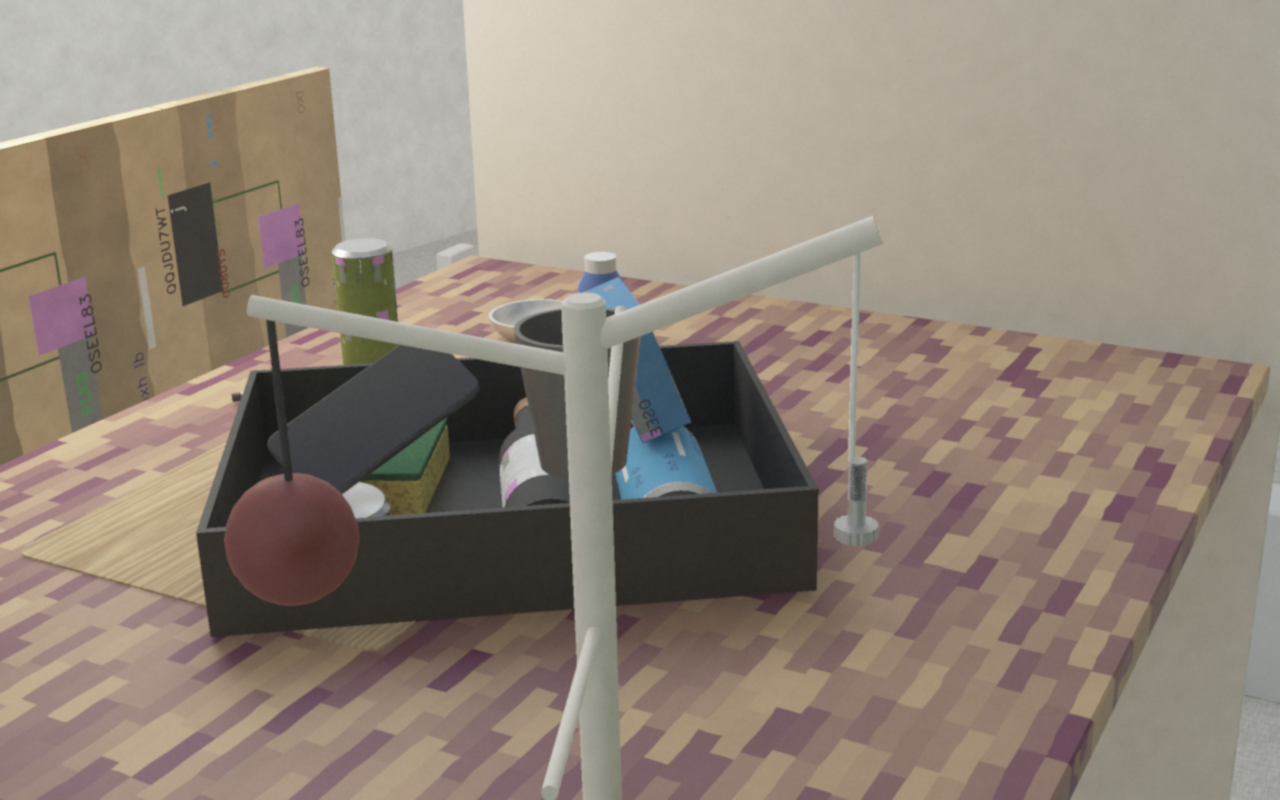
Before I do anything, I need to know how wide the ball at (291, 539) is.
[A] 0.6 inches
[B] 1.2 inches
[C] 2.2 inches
[C]
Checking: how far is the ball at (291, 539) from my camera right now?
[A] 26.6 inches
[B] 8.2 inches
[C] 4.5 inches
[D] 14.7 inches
[A]
